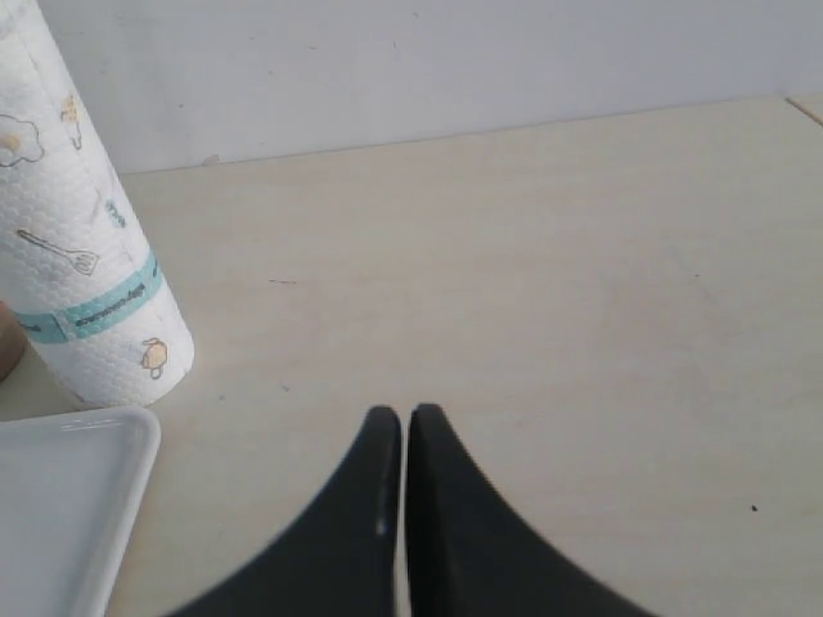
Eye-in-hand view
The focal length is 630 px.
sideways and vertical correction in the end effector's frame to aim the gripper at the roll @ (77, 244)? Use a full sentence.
To line the gripper up with the roll @ (77, 244) in its own frame, it should move 169 millimeters to the left and 26 millimeters down.
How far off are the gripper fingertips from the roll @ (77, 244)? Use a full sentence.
The gap between the jaw tips and the roll @ (77, 244) is about 276 millimeters.
